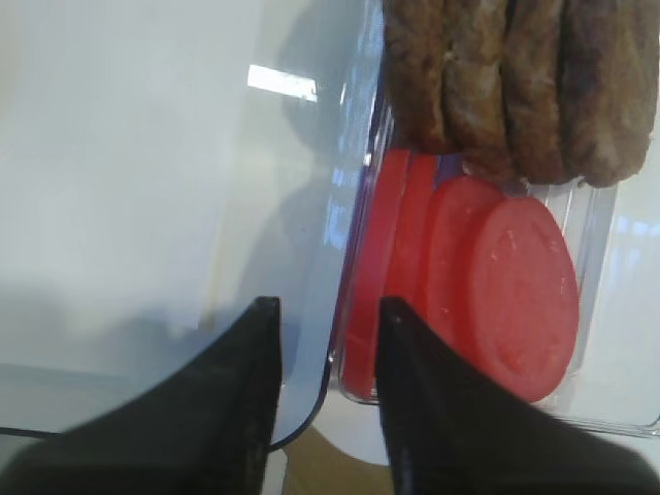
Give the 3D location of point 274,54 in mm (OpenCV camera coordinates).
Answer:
(-24, -72, 206)

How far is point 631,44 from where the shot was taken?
0.19 metres

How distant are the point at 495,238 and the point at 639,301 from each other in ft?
0.35

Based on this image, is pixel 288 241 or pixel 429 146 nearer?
pixel 429 146

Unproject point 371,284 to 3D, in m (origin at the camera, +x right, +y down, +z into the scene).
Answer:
(0.011, 0.014, 0.138)

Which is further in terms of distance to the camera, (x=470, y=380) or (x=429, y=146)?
(x=429, y=146)

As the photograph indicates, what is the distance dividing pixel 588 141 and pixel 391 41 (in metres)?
0.07

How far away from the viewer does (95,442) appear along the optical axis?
58mm

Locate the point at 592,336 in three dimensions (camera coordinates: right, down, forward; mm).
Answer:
(123, 50, 241)

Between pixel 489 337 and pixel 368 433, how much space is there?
79 millimetres

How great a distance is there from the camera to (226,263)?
0.21m

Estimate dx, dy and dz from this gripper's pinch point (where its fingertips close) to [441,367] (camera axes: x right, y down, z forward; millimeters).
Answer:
(19, -3, -39)

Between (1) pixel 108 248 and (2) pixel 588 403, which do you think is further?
(2) pixel 588 403

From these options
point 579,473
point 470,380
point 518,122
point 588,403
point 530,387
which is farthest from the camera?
point 588,403

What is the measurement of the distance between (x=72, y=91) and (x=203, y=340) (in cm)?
11.0

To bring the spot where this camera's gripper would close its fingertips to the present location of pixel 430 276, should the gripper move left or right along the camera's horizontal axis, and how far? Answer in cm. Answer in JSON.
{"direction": "right", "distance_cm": 3.4}

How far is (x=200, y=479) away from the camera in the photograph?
5.2 cm

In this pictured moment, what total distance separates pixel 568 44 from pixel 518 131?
0.03 meters

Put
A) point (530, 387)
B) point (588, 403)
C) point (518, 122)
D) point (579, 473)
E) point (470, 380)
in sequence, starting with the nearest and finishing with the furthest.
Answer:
point (579, 473) → point (470, 380) → point (518, 122) → point (530, 387) → point (588, 403)

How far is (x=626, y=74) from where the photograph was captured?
0.625 ft

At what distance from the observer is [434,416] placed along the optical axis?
0.07 metres

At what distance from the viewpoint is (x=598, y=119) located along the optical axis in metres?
0.17

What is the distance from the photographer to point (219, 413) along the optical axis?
6.8 cm

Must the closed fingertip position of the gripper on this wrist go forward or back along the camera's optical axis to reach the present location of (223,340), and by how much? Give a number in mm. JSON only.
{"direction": "back", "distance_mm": 29}

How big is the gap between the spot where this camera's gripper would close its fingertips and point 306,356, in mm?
95

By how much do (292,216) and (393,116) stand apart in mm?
67

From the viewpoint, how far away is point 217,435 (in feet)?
0.20
